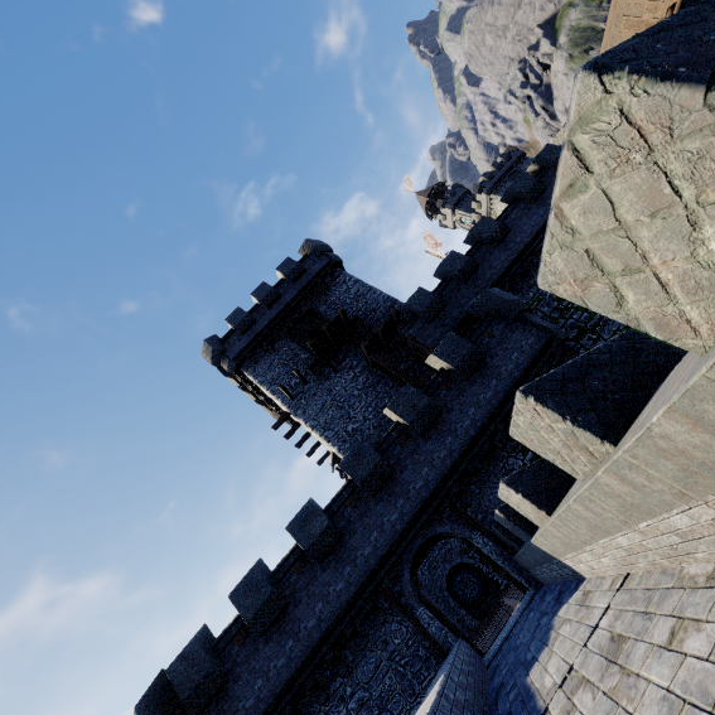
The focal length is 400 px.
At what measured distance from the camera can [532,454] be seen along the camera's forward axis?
49.0 ft

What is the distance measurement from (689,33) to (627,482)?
3017mm

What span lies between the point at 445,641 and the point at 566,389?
12332 mm

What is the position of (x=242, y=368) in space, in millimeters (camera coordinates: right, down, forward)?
(-7556, 768, 26546)

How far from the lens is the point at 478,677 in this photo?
9.55 meters

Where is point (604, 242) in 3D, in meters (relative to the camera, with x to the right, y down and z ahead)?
(1.27, -0.59, 2.08)

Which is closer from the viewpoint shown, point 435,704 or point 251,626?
point 435,704

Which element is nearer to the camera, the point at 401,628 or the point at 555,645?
the point at 555,645

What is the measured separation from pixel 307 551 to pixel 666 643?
42.0ft

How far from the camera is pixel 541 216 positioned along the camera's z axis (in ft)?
76.5

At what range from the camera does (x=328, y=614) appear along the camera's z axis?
13601mm

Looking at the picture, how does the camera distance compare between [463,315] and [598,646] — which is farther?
[463,315]

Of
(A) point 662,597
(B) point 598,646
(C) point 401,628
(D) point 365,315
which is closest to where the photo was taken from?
(A) point 662,597

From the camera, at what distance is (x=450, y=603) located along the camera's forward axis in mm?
28165

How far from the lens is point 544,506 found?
7.01 m

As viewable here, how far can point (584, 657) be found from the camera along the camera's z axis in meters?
4.75

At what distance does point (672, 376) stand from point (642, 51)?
2.34 m

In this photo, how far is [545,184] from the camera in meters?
24.0

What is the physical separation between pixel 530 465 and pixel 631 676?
412 centimetres

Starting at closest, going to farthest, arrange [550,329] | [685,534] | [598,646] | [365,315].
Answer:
1. [685,534]
2. [598,646]
3. [550,329]
4. [365,315]

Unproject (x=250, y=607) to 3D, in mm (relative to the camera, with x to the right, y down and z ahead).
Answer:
(-3750, 8734, 13873)

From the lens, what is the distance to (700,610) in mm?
3021

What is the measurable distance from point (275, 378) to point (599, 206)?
24314 millimetres
